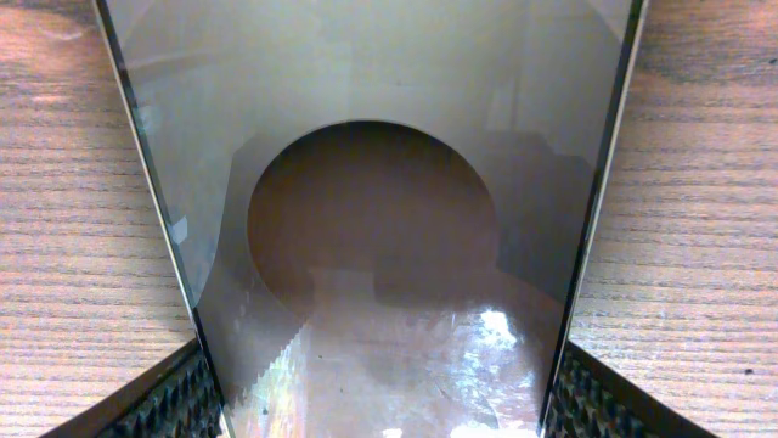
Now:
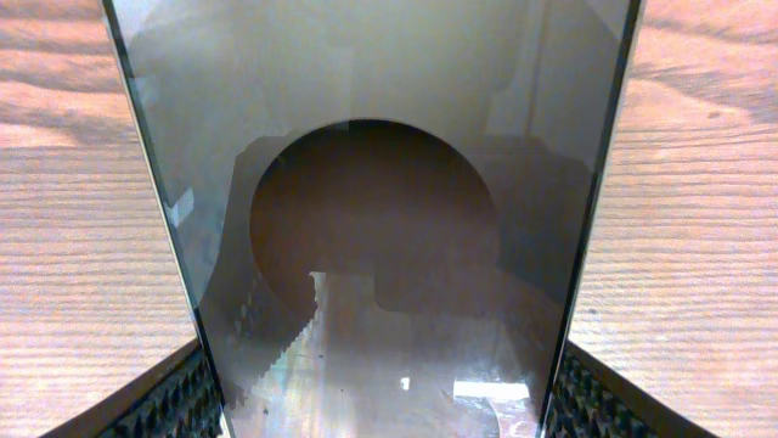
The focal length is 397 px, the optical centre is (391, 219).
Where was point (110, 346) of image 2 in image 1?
[27, 392]
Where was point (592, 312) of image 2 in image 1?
[748, 373]
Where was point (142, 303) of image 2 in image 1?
[63, 341]
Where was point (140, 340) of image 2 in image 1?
[70, 386]
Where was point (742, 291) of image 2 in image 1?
out of view
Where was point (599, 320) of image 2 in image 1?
[756, 384]
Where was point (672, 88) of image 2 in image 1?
out of view
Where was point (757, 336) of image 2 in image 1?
out of view
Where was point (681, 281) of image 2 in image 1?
out of view
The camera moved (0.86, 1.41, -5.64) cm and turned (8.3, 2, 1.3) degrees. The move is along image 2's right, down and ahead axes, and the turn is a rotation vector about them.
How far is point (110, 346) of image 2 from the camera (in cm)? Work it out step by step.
Match in image 1: (27, 392)
Lens distortion: small
Corrected for the turn = (27, 392) rotated by (-8.3, -2, -1.3) degrees = (-26, 483)
Shift in y = 483 - 346 = 137 px
Pixels from centre = 483 - 219 = 264 px
Depth = (focal length × move down - pixels from centre × move ahead) / shift = (397 × 1.41 - 264 × (-5.64)) / 137 = (559.77 - (-1488.96)) / 137 = 2048.73 / 137 = 15.0 cm
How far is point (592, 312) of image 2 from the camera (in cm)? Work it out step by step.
Match in image 1: (748, 373)
Lens distortion: small
Corrected for the turn = (748, 373) rotated by (-8.3, -2, -1.3) degrees = (751, 429)
Shift in x = 751 - 592 = 159 px
Pixels from centre = 751 - 391 = 360 px
Depth = (focal length × move right - pixels from centre × move ahead) / shift = (397 × 0.86 - 360 × (-5.64)) / 159 = (341.42 - (-2030.4)) / 159 = 2371.82 / 159 = 14.9 cm
